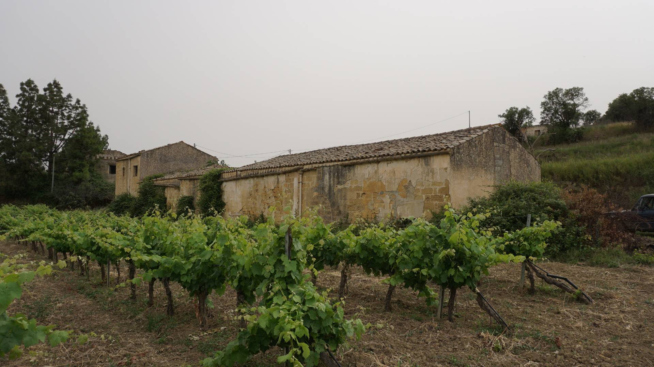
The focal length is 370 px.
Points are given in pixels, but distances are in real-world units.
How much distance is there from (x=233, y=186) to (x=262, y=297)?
11.9 meters

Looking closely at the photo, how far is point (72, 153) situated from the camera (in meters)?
30.8

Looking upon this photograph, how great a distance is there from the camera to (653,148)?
20.2m

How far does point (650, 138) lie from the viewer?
72.1ft

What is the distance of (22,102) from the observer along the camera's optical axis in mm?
31047

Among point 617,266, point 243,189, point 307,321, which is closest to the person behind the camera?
point 307,321

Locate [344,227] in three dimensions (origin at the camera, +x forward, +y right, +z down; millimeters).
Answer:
(12078, 560, 1429)

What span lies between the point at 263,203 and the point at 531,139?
23464 mm

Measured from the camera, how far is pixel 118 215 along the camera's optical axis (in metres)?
22.9

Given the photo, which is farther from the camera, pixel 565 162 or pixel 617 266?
pixel 565 162

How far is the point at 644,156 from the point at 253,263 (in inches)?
835

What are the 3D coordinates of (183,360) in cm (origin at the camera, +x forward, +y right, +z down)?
(362, -140, 172)

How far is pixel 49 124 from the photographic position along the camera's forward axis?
102ft

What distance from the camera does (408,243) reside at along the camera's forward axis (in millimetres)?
4887

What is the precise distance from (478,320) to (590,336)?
3.78 feet

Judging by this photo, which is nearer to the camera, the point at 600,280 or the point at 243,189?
the point at 600,280

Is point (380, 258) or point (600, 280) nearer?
point (380, 258)

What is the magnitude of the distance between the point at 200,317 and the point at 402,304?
2.81 metres

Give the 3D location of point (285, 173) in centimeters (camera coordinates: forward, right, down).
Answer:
(1473, -164, -38)

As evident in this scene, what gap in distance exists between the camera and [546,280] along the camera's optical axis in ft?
19.0

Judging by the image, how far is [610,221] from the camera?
9.04 metres

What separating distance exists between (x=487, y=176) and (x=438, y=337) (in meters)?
8.46

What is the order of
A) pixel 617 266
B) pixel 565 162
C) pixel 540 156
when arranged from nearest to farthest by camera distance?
1. pixel 617 266
2. pixel 565 162
3. pixel 540 156
